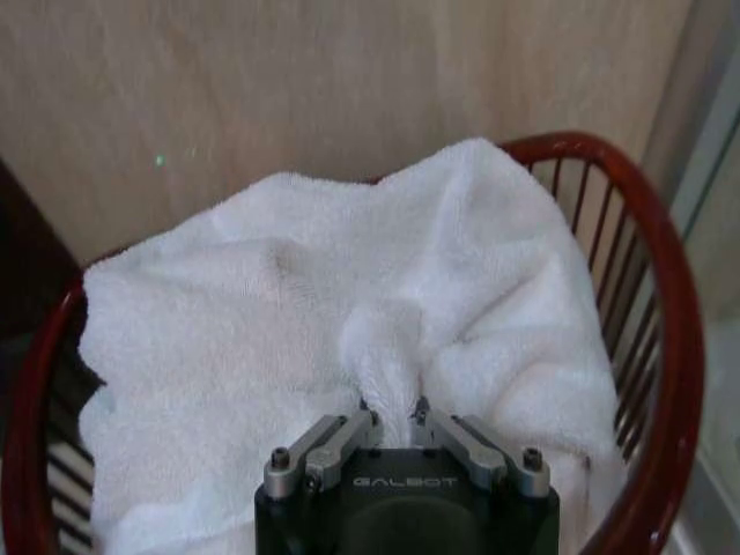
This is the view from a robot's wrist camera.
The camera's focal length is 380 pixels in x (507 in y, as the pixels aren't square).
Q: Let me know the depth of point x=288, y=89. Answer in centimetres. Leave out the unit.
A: 25.3
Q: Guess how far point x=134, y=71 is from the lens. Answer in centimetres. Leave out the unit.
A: 23.4
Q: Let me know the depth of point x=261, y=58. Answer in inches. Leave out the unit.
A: 9.5
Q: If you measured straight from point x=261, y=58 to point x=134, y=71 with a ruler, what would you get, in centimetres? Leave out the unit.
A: 7.8
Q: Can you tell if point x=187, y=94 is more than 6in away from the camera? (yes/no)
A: Yes
